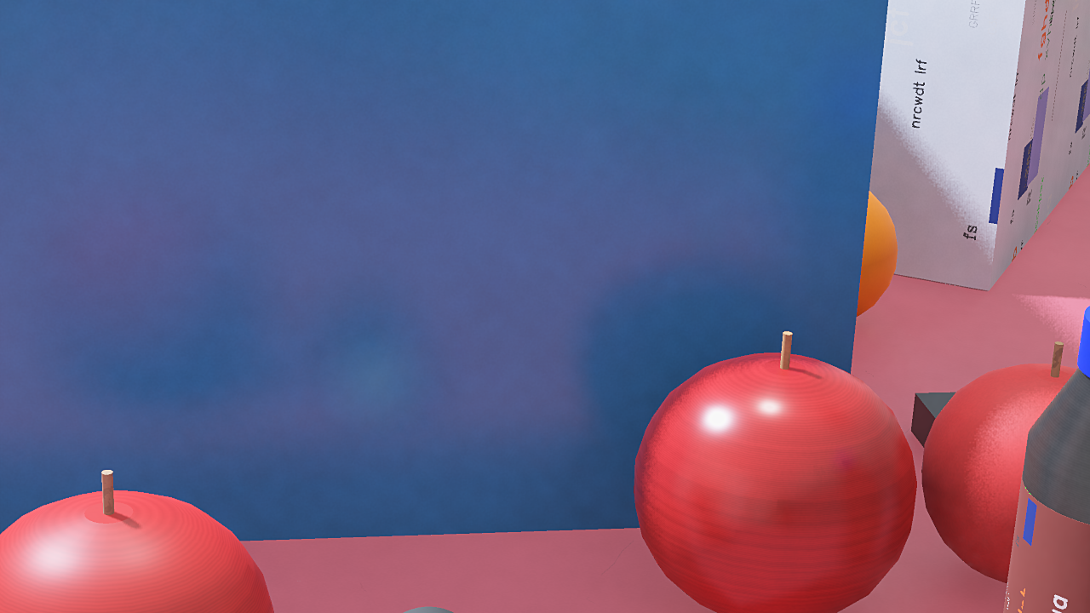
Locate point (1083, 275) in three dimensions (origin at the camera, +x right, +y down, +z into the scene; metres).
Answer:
(0.230, -0.013, 0.853)

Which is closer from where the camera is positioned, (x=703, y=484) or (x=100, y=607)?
(x=100, y=607)

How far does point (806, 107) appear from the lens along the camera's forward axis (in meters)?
0.57

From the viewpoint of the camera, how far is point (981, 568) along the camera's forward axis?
0.57 m

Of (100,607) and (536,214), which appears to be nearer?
(100,607)

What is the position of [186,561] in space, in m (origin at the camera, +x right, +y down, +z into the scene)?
(-0.080, 0.057, 0.446)

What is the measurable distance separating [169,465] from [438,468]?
0.08 meters

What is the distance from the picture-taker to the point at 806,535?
0.52 meters

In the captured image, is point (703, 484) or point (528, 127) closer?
point (703, 484)

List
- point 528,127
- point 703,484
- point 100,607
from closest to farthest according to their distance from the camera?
point 100,607
point 703,484
point 528,127

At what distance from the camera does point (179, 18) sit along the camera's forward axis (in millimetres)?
537

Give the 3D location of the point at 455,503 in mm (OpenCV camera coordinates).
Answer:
(-27, 59, 600)

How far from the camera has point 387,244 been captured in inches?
22.36

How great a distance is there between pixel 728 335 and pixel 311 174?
134mm

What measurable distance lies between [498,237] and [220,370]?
8.9cm

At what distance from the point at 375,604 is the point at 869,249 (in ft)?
0.92

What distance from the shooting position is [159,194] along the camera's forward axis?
553 mm

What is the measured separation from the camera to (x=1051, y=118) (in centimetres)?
88.7

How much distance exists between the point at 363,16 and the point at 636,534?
0.18m

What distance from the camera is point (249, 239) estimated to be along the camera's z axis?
0.56 m

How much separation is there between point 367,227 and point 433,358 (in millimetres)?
45

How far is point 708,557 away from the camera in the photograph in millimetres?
530

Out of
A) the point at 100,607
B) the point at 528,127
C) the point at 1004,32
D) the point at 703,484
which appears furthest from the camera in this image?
the point at 1004,32
